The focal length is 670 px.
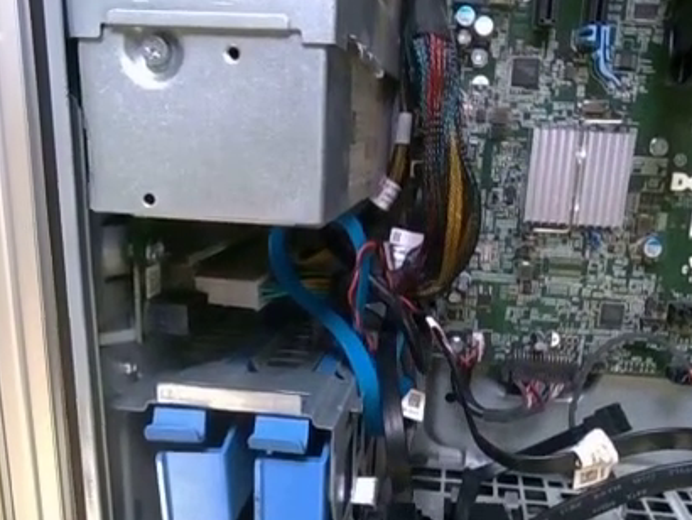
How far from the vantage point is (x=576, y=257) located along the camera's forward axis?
0.993 ft

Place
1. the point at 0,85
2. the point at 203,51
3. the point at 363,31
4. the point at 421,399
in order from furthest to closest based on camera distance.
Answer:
the point at 0,85
the point at 421,399
the point at 363,31
the point at 203,51

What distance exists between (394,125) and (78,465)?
0.628 feet

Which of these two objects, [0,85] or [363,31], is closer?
[363,31]

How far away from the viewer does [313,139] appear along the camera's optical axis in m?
0.168

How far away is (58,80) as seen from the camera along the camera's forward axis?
0.171 m

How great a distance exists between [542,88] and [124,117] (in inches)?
7.36

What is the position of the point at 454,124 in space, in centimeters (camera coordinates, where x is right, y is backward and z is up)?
(3.7, -22.9, 4.6)

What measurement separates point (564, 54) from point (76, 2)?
0.652 ft

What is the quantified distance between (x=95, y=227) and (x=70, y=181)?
0.017 m

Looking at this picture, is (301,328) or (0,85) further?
(0,85)

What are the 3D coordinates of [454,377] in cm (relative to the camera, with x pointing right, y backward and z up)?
(5.3, -32.1, -5.7)

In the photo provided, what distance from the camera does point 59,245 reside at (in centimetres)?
18.1

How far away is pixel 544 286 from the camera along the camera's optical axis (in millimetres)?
308

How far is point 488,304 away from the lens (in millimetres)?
312

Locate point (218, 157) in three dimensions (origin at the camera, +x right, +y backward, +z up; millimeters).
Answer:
(-32, -173, 25)

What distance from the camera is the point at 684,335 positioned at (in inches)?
11.86

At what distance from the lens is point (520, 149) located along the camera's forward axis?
298mm

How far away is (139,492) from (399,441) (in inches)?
3.55

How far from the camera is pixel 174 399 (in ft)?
0.651

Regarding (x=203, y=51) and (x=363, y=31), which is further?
(x=363, y=31)

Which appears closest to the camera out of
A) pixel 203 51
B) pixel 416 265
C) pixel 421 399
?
pixel 203 51

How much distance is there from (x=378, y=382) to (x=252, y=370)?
4.6 cm
